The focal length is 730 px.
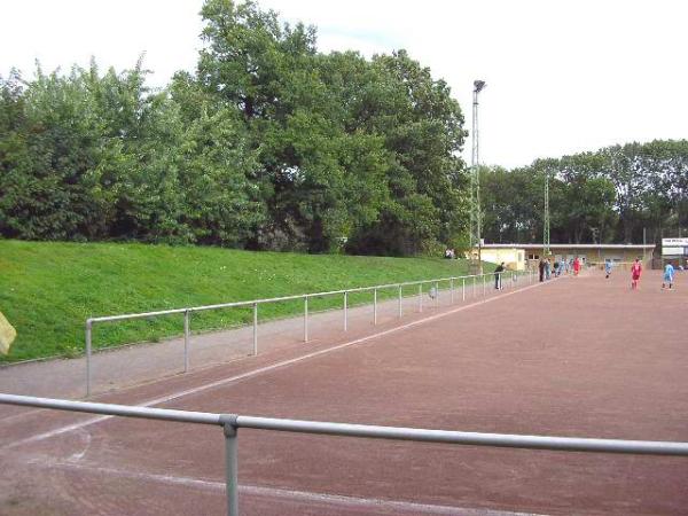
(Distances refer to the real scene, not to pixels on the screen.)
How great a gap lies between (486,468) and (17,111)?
22607 mm

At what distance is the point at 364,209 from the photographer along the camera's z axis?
40500 millimetres

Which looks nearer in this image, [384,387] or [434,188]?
[384,387]

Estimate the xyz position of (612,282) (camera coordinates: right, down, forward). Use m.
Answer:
(17.30, 1.59, 46.72)

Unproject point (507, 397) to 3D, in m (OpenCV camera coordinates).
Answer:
(1.97, 1.68, 8.73)

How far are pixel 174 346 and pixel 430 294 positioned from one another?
13.5m

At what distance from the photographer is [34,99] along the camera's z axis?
25.0 meters

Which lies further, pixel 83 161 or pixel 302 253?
pixel 302 253

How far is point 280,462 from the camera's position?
218 inches

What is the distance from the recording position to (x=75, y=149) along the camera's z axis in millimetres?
23375

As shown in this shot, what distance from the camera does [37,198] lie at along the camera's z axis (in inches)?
867

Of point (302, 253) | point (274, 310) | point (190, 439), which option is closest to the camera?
point (190, 439)

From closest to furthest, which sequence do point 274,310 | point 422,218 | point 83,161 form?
1. point 274,310
2. point 83,161
3. point 422,218

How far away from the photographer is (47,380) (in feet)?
32.6

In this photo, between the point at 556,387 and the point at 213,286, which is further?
the point at 213,286

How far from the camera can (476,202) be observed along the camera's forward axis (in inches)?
1768

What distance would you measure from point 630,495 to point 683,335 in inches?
475

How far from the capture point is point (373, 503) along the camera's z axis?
473 centimetres

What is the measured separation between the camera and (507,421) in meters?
7.34

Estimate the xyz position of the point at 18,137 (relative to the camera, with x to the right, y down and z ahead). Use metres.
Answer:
(-9.90, -3.68, 22.11)

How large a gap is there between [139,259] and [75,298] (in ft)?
19.3

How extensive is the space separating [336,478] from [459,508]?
977mm

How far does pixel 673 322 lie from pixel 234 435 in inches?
707
